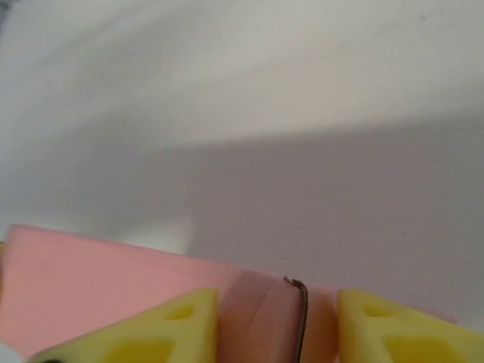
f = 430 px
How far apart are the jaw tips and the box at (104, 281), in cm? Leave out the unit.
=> 5.8
